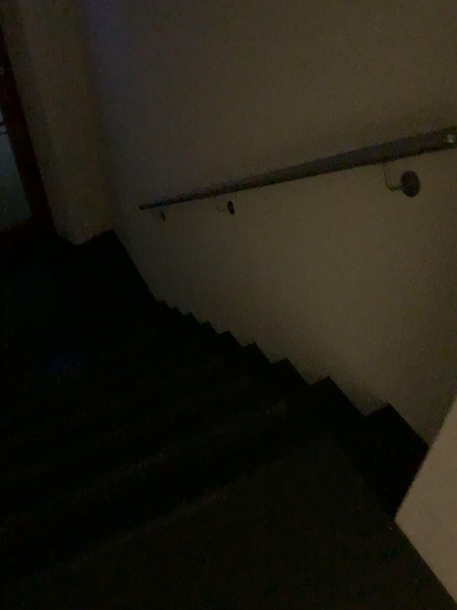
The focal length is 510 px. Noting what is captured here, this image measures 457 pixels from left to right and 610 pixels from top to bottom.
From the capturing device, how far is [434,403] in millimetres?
1358

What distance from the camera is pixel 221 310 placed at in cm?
273

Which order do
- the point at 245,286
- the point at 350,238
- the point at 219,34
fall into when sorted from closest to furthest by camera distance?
1. the point at 350,238
2. the point at 219,34
3. the point at 245,286

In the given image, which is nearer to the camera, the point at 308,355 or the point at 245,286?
the point at 308,355

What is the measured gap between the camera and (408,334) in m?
1.37

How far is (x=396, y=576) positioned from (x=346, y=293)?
78 cm

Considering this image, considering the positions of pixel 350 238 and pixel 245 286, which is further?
pixel 245 286

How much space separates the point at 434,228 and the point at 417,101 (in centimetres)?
28

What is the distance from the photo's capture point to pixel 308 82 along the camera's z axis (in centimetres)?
143

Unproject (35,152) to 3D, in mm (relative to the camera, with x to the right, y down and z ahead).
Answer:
(-1578, -1246, 4140)

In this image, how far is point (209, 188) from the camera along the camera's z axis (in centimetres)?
229

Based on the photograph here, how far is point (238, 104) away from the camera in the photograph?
184cm

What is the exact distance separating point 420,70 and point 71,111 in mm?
3461

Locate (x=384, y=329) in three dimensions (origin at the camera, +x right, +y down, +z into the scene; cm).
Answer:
(45, 7, 147)

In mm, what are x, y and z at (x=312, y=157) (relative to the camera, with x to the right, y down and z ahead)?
(255, -447, 1534)

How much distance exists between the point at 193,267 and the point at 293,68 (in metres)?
1.58

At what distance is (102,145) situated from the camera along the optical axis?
423 cm

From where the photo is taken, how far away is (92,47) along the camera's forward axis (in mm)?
3403

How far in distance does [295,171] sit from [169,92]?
1.14 metres

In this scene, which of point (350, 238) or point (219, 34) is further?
point (219, 34)

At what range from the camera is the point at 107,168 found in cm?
436

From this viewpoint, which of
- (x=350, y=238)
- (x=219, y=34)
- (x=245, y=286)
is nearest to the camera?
(x=350, y=238)

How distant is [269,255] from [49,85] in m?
2.64
